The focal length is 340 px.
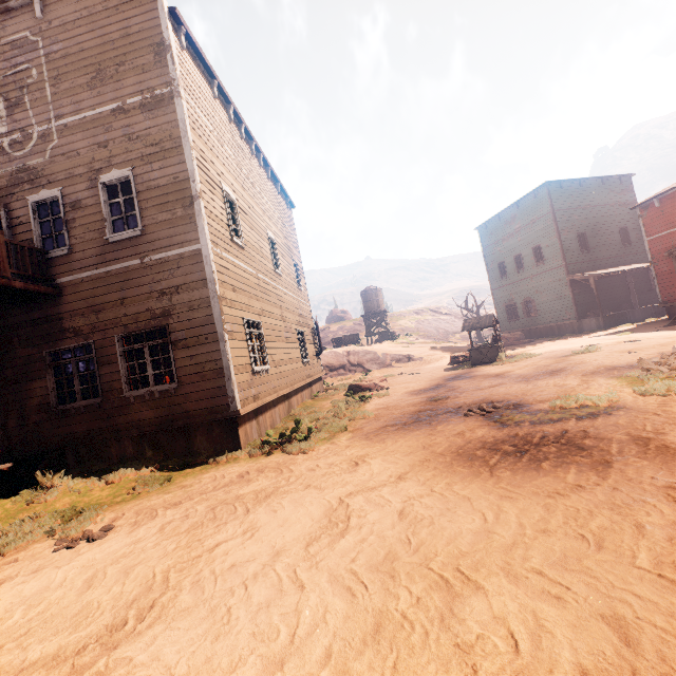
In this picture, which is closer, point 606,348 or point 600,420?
point 600,420

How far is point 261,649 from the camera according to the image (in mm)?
2238

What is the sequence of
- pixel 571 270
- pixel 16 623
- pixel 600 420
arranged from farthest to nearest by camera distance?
pixel 571 270
pixel 600 420
pixel 16 623

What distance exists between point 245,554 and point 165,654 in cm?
113

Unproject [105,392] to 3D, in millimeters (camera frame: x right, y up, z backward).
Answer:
(-5722, -1337, -8305)

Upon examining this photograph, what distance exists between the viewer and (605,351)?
12.0m

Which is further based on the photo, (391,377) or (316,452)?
(391,377)

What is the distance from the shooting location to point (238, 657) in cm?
220

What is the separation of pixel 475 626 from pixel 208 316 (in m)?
7.48

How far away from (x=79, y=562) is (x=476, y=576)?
175 inches

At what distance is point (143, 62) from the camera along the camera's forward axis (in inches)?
331

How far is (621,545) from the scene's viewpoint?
8.30 ft

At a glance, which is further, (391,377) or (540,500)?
(391,377)

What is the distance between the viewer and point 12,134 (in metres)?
8.82

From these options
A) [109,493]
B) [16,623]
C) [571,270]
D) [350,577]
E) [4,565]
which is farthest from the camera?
[571,270]

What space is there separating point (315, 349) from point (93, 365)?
11439mm

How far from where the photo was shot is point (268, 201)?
15.1m

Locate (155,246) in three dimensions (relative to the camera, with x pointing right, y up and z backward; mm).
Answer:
(-4435, 2224, -8227)

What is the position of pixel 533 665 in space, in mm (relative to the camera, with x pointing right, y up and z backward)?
(1048, -1754, -1808)

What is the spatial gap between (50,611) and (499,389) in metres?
9.68

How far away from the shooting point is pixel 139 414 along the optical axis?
26.8ft

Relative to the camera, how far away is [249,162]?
13250 mm

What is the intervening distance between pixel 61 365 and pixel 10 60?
8.19 meters
